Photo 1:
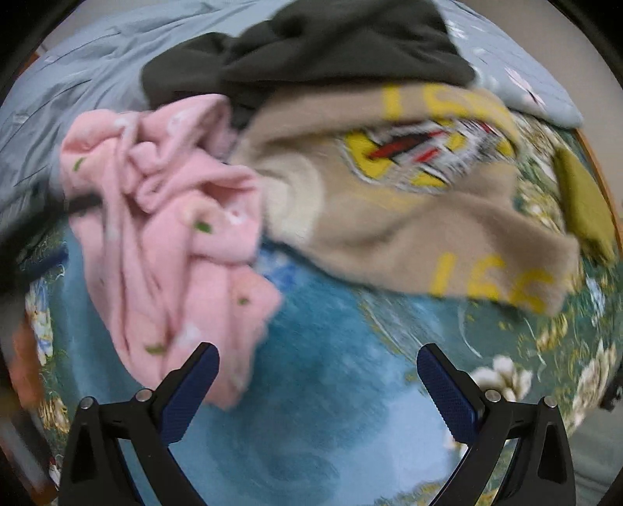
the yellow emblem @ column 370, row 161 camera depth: 19.0 cm
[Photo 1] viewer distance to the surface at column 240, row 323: 19.8 cm
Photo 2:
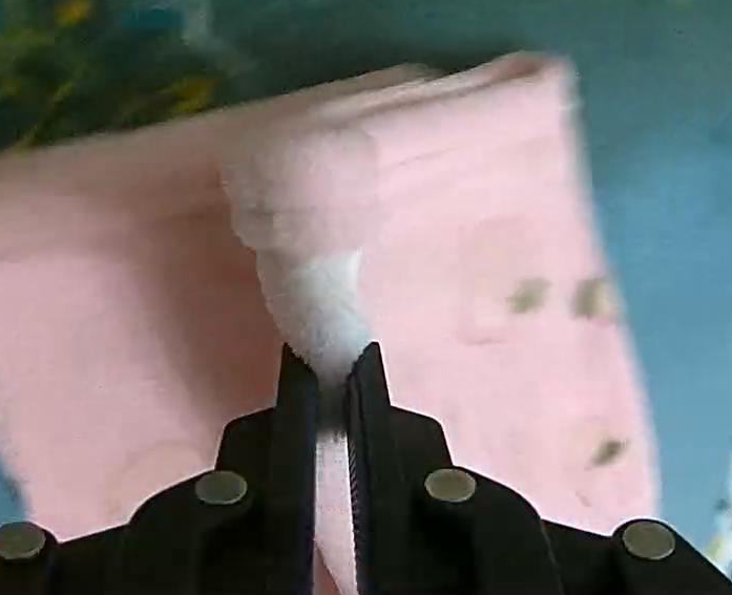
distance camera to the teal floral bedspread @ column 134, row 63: 16.2 cm
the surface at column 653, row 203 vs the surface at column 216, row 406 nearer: the surface at column 216, row 406
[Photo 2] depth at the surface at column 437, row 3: 19.8 cm
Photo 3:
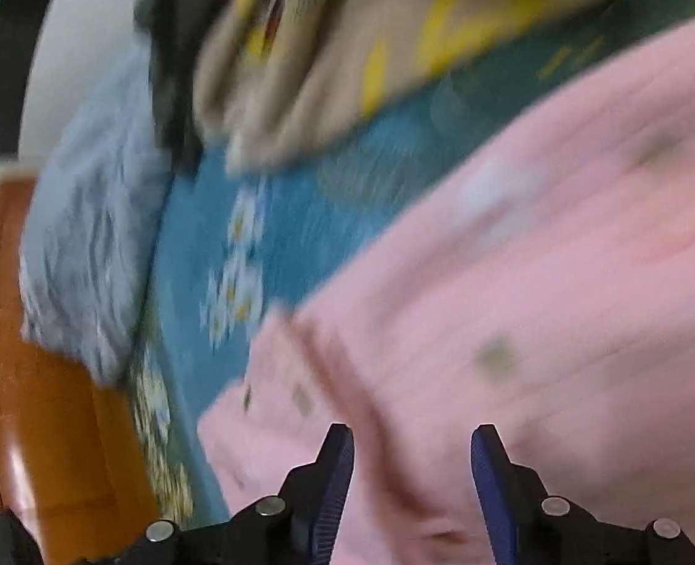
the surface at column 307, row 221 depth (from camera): 32.3 cm
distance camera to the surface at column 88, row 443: 75.2 cm
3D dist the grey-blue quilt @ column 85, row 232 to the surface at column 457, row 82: 87.5 cm
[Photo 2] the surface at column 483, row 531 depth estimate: 7.1 cm
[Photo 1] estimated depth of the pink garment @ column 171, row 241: 15.9 cm
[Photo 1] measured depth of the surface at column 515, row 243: 18.3 cm
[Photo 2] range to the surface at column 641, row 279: 27.5 cm
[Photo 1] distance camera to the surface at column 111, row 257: 13.5 cm
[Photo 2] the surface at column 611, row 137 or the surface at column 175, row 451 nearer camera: the surface at column 175, row 451
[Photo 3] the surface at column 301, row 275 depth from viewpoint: 32.4 cm
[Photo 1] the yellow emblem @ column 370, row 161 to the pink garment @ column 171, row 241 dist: 17.7 cm
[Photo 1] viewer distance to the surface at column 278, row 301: 21.8 cm
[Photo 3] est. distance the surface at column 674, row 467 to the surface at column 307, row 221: 30.8 cm
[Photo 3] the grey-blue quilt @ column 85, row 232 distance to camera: 74.7 cm
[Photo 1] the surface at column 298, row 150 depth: 19.2 cm
